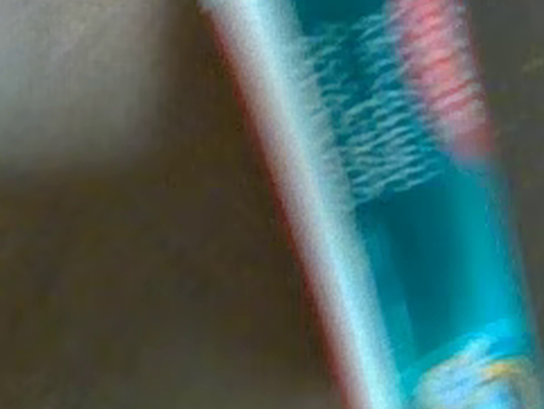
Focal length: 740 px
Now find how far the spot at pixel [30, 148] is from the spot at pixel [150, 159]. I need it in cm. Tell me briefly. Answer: ~1.4 centimetres
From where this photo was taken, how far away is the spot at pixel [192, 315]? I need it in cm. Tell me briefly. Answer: About 9.5 centimetres from the camera.
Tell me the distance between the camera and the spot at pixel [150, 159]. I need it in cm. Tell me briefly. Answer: It's about 8.9 centimetres away.
